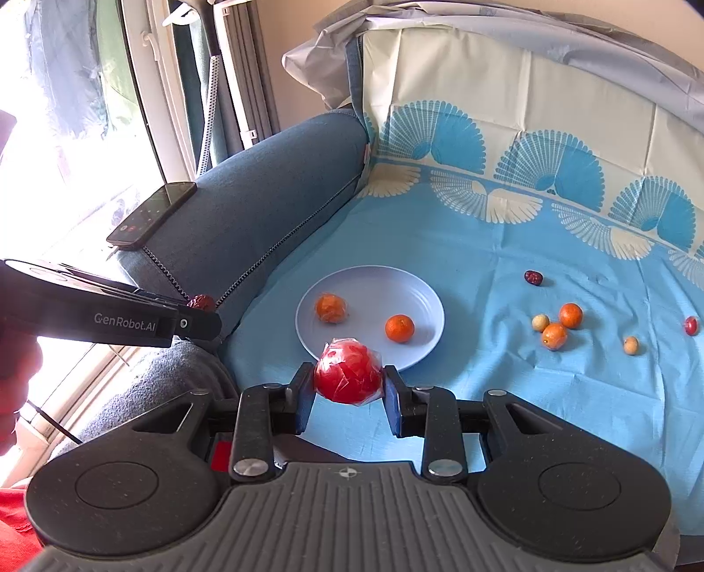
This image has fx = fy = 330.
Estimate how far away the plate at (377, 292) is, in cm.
44.5
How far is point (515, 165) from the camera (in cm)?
63.4
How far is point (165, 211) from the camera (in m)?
0.406
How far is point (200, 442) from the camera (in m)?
0.070
